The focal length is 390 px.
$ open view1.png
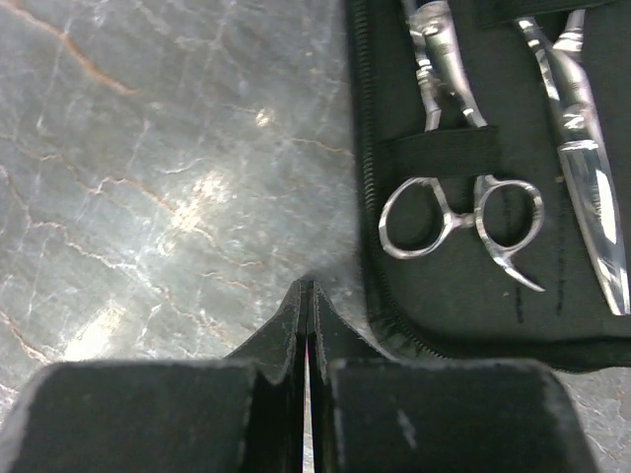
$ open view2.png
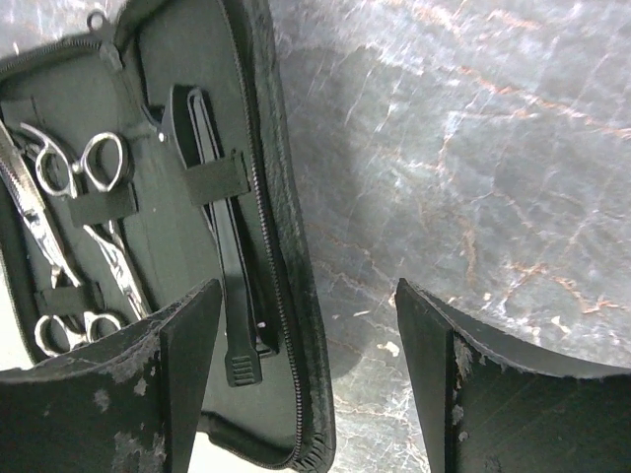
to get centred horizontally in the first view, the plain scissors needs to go left.
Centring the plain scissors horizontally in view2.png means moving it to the right.
